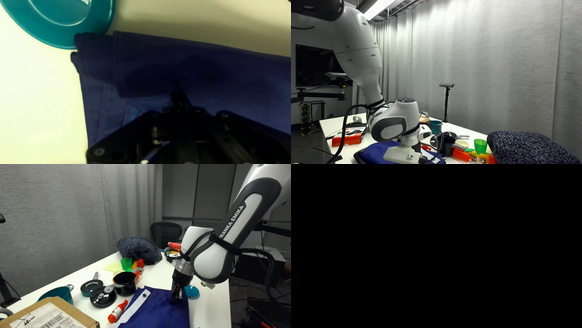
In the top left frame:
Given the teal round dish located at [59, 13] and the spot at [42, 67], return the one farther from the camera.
The spot at [42, 67], it's more distant.
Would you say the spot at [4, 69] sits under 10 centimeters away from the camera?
no
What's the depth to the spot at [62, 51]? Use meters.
The depth is 0.172 meters.
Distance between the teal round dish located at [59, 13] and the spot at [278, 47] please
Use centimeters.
~21.2 centimeters
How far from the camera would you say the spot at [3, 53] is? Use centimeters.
Around 17.4 centimeters.
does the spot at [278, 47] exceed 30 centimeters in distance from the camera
no
